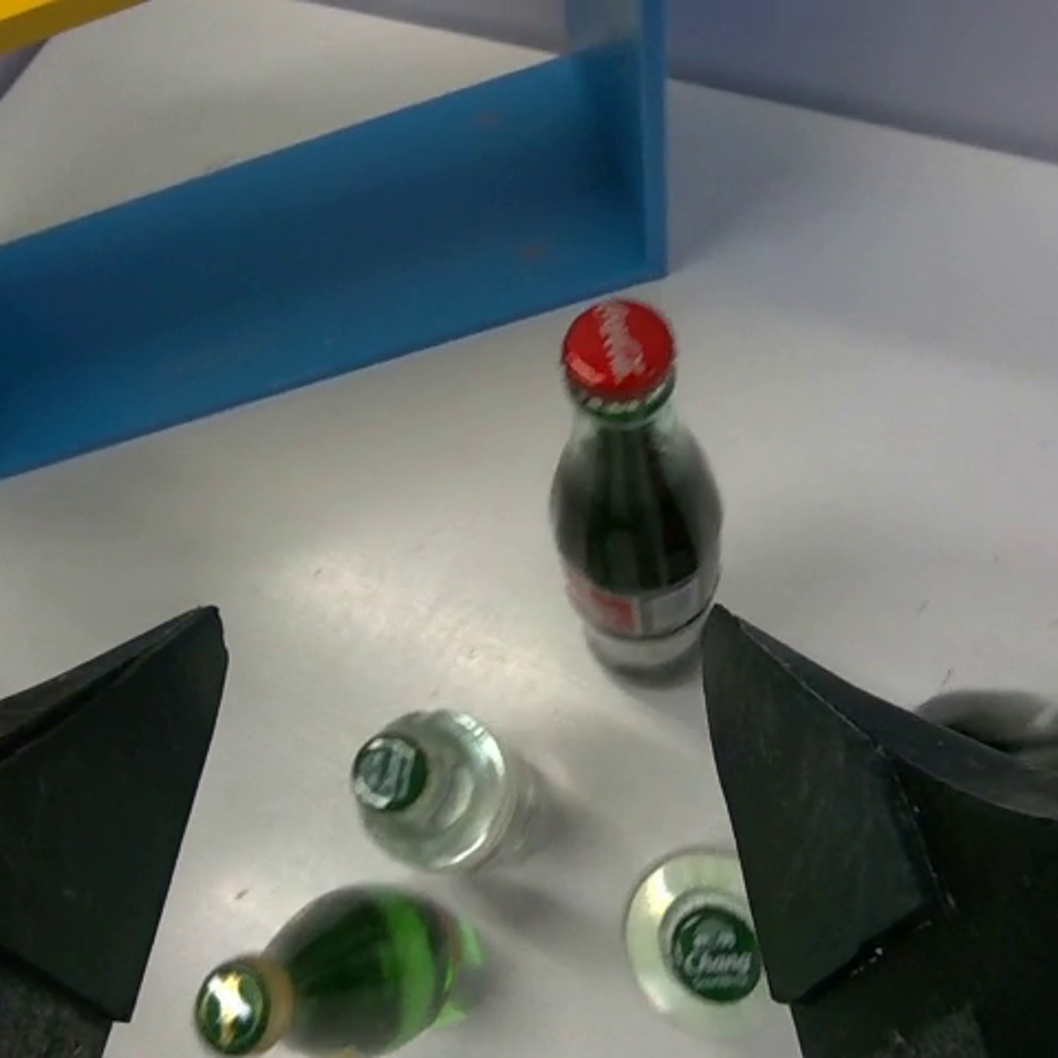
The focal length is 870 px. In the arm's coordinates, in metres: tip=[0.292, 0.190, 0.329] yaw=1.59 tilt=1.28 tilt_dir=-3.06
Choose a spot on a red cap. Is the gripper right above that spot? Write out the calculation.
Red cap: at (616, 353)
Spot straight below the gripper: (618, 799)
Gap right in the picture: about 0.028 m
Gap up in the picture: about 0.076 m
Picture right, in the arm's axes = (cos(yaw), sin(yaw)) = (cos(1.59), sin(1.59)) = (-0.019, 1.000)
Picture up, in the arm's axes = (-sin(yaw), cos(yaw)) = (-1.000, -0.019)
Move = gap right * picture right + gap up * picture up = 0.028 * (-0.019, 1.000) + 0.076 * (-1.000, -0.019) = (-0.077, 0.027) m
New position = tip + move = (0.292, 0.190) + (-0.077, 0.027) = (0.215, 0.217) m
Length of the move = sqrt((-0.077)^2 + 0.027^2) = 0.082 m
Lined up (within 0.02 m)? 0.082 >= 0.02, so no
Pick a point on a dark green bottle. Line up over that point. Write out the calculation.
Dark green bottle: at (635, 501)
Spot straight below the gripper: (618, 799)
Gap right in the picture: about 0.028 m
Gap up in the picture: about 0.067 m
Picture right, in the arm's axes = (cos(yaw), sin(yaw)) = (cos(1.59), sin(1.59)) = (-0.019, 1.000)
Picture up, in the arm's axes = (-sin(yaw), cos(yaw)) = (-1.000, -0.019)
Move = gap right * picture right + gap up * picture up = 0.028 * (-0.019, 1.000) + 0.067 * (-1.000, -0.019) = (-0.068, 0.027) m
New position = tip + move = (0.292, 0.190) + (-0.068, 0.027) = (0.224, 0.217) m
Length of the move = sqrt((-0.068)^2 + 0.027^2) = 0.073 m
Lined up before the move (within 0.02 m)? 0.073 >= 0.02, so no
